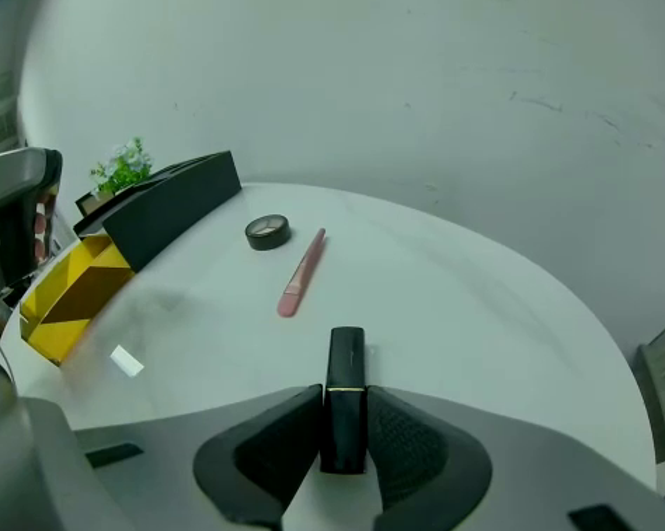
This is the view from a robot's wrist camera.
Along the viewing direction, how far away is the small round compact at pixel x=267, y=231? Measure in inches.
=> 8.8 inches
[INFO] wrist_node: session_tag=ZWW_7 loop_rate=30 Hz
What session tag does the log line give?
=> ZWW_7
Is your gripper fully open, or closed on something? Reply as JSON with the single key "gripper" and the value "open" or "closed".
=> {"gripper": "closed"}
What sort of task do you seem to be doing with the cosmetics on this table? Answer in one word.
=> Tidying
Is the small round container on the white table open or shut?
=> The small round container is shut.
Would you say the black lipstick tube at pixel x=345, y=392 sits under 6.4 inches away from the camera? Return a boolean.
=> true
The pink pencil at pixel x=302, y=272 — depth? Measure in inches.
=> 7.3 inches
